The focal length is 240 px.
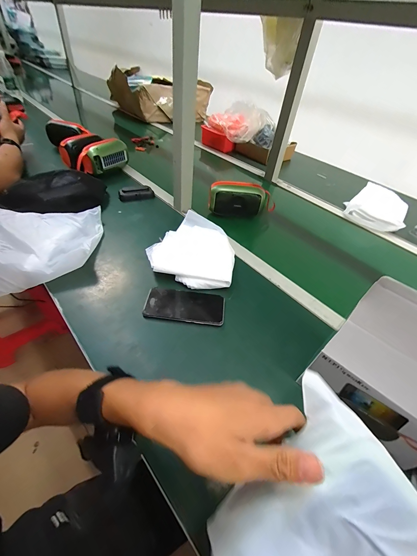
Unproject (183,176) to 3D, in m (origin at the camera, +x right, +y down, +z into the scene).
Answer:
(-0.069, -0.283, 0.681)

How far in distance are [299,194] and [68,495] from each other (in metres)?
1.099

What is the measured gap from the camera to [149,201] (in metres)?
0.795

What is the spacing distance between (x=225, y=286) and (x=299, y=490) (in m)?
0.369

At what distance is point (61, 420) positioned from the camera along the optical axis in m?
0.305

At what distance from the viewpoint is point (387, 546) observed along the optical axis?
0.563ft

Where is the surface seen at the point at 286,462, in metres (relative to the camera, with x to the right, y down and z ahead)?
(0.057, 0.133, 0.176)

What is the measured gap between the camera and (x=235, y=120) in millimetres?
1146

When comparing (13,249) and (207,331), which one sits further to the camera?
(13,249)

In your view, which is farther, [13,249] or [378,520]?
[13,249]

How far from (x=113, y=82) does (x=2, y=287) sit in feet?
5.321

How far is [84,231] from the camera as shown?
0.625m

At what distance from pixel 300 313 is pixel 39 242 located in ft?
1.961

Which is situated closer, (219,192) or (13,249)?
(13,249)

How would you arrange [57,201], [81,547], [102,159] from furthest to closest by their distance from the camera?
[102,159] > [57,201] > [81,547]

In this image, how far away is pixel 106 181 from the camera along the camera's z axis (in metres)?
0.847

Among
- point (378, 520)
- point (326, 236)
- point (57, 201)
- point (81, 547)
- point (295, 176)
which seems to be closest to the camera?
point (378, 520)

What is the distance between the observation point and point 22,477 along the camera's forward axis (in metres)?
0.888

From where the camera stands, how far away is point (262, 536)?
0.578 ft

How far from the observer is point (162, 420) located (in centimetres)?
20.3

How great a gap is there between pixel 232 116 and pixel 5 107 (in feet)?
2.965

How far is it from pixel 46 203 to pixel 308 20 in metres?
0.885

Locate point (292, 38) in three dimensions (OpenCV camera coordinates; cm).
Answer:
(24.9, -71.0, 72.7)
